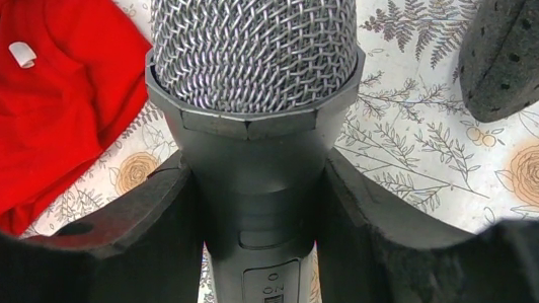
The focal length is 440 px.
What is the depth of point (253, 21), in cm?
8.4
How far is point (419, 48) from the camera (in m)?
0.33
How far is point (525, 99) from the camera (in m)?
0.23
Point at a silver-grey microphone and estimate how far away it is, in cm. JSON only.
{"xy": [253, 73], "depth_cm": 8.7}
